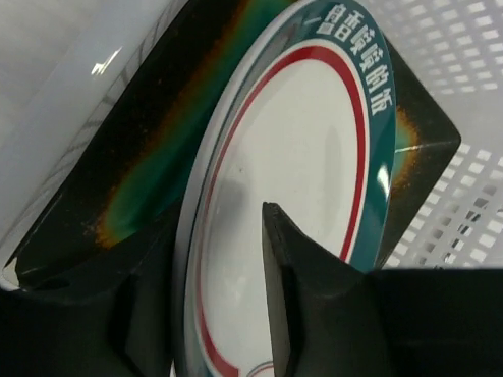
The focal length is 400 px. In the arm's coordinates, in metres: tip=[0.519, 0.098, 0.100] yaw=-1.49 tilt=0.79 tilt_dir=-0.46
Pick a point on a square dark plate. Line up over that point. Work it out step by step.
Square dark plate: pixel (167, 130)
Going straight down, the gripper lands at: (213, 202)
Gap right in the image ≈ -0.007 m
Gap up in the image ≈ 0.025 m
Image right, in the arm's axes = (cos(yaw), sin(yaw)) = (cos(-1.49), sin(-1.49)) = (0.081, -0.997)
Image up, in the arm's axes = (-sin(yaw), cos(yaw)) = (0.997, 0.081)
Move = gap right × image right + gap up × image up = -0.007 × (0.081, -0.997) + 0.025 × (0.997, 0.081) = (0.024, 0.009) m
Goal = tip + move = (0.519, 0.098) + (0.024, 0.009) = (0.543, 0.107) m
Length of the move = √(0.024² + 0.009²) = 0.026 m
Lined up already (within 0.02 m)? 0.026 ≥ 0.02, so no
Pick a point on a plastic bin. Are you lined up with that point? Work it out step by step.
Plastic bin: pixel (482, 8)
Going straight down, the gripper lands at: (213, 202)
Gap right in the image ≈ 0.151 m
Gap up in the image ≈ 0.082 m
Image right, in the arm's axes = (cos(yaw), sin(yaw)) = (cos(-1.49), sin(-1.49)) = (0.081, -0.997)
Image up, in the arm's axes = (-sin(yaw), cos(yaw)) = (0.997, 0.081)
Move = gap right × image right + gap up × image up = 0.151 × (0.081, -0.997) + 0.082 × (0.997, 0.081) = (0.094, -0.144) m
Goal = tip + move = (0.519, 0.098) + (0.094, -0.144) = (0.613, -0.046) m
Length of the move = √(0.094² + (-0.144)²) = 0.172 m
Lined up (within 0.02 m)? 0.172 ≥ 0.02, so no
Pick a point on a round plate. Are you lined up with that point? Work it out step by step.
Round plate: pixel (309, 151)
Going straight down, the gripper lands at: (213, 202)
Gap right in the image ≈ 0.056 m
Gap up in the image ≈ 0.013 m
Image right, in the arm's axes = (cos(yaw), sin(yaw)) = (cos(-1.49), sin(-1.49)) = (0.081, -0.997)
Image up, in the arm's axes = (-sin(yaw), cos(yaw)) = (0.997, 0.081)
Move = gap right × image right + gap up × image up = 0.056 × (0.081, -0.997) + 0.013 × (0.997, 0.081) = (0.017, -0.055) m
Goal = tip + move = (0.519, 0.098) + (0.017, -0.055) = (0.536, 0.043) m
Length of the move = √(0.017² + (-0.055)²) = 0.058 m
Lined up (within 0.02 m)? 0.058 ≥ 0.02, so no
